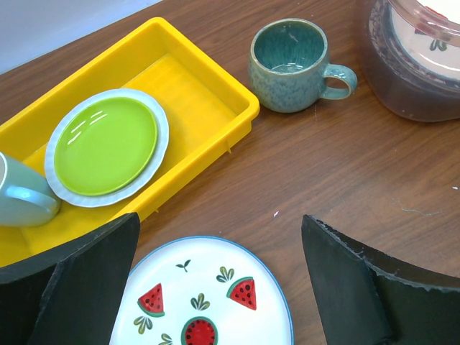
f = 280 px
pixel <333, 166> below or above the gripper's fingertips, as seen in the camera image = above
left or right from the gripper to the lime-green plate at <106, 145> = left
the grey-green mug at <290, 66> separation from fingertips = 34.0 centimeters
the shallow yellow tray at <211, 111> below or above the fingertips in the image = above
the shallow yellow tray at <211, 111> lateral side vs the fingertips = left
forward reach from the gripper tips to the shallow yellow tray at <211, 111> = 27.0 centimeters
